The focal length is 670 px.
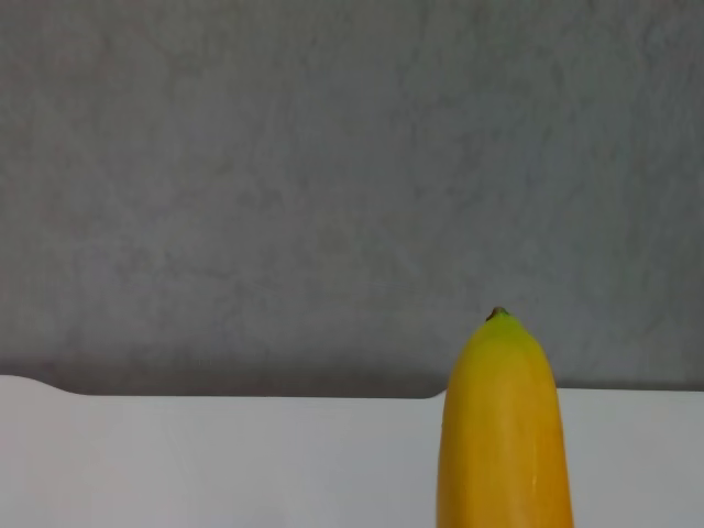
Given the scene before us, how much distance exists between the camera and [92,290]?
0.52 meters

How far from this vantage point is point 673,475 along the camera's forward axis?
24.35 inches

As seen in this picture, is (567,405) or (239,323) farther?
(567,405)

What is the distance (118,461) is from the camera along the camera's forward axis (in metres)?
0.46

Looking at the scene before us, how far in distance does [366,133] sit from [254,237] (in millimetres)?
121

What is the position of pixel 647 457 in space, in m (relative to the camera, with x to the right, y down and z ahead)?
(0.285, 0.179, 0.637)

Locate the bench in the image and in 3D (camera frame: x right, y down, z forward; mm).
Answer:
(220, 461), at (-89, 139, 481)

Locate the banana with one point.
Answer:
(504, 428)

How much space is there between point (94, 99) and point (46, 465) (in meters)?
0.24

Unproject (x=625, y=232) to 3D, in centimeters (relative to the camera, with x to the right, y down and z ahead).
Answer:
(25.1, -3.1, 60.5)

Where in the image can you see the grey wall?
(330, 164)

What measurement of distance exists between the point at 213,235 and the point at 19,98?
164mm

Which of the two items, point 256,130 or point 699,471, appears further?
point 699,471

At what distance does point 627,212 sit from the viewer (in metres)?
0.59

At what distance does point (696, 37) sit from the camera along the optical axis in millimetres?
520

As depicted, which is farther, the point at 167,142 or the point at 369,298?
the point at 369,298

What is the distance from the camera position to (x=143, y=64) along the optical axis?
446mm

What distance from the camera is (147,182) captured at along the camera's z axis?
0.49 metres

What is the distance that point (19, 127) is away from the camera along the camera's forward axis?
1.462ft

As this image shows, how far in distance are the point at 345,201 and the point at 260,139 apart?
0.09m
